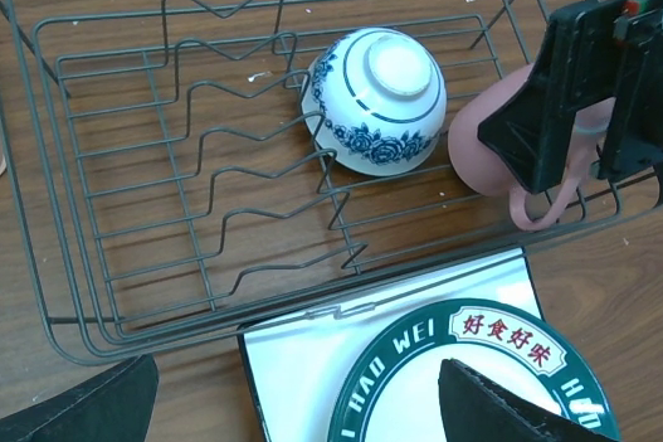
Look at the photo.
To avoid the small blue-and-white patterned bowl at (378, 87), the gripper should sidestep left.
Best lateral move for the gripper to line up with the pink mug: right.
In this shot, the vertical image direction of the pink mug with respect to the small blue-and-white patterned bowl at (378, 87) is down.
